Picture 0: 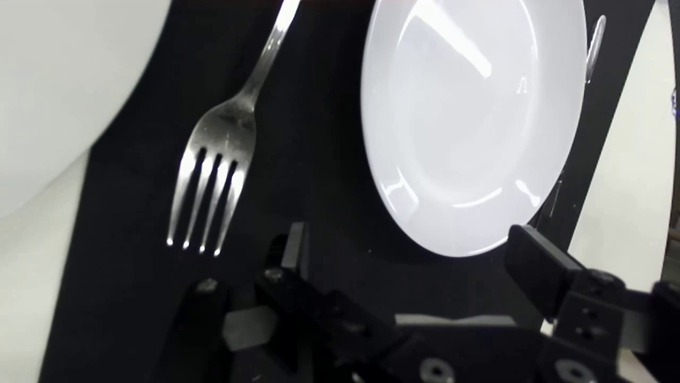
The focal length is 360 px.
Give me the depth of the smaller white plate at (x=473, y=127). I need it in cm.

22.2 cm

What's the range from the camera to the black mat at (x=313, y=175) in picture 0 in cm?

17.1 cm

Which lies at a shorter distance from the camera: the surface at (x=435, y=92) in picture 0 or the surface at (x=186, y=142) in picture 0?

the surface at (x=186, y=142) in picture 0

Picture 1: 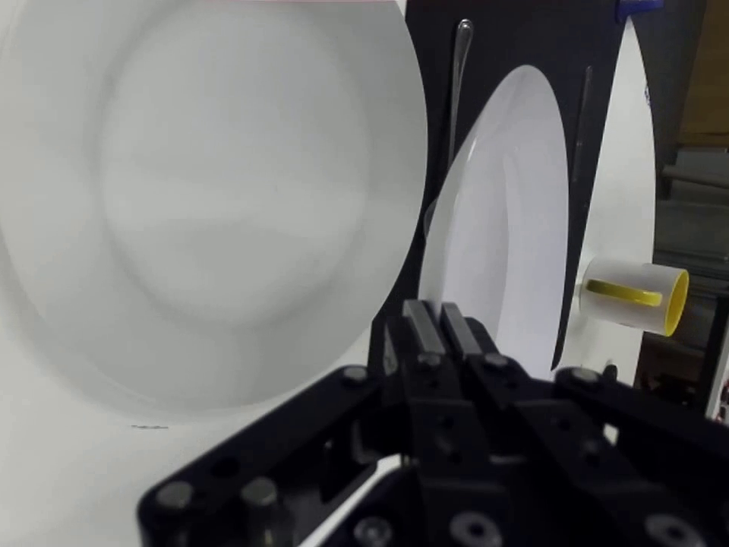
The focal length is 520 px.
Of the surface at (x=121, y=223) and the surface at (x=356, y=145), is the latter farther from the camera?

yes

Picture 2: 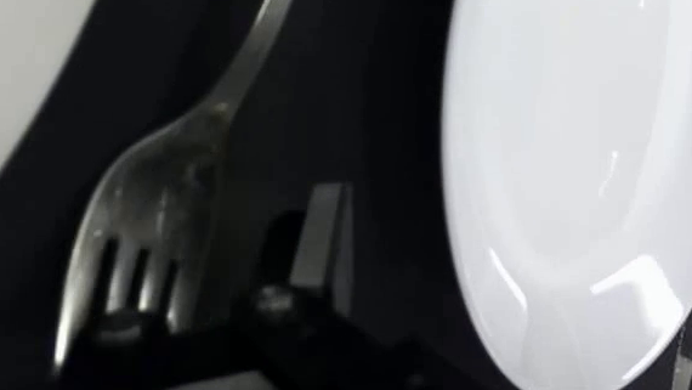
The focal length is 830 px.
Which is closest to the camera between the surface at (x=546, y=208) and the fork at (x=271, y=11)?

the fork at (x=271, y=11)

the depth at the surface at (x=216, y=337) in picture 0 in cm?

8.6 cm

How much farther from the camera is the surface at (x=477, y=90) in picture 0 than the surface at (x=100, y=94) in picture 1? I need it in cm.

3.0 cm

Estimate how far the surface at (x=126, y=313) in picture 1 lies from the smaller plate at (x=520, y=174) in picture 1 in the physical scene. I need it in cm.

20.0 cm

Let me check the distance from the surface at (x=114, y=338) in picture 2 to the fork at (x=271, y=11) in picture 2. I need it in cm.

6.7 cm

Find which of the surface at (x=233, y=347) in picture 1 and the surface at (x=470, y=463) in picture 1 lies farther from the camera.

the surface at (x=233, y=347) in picture 1

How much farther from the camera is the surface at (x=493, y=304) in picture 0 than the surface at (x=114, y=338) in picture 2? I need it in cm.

17.2 cm

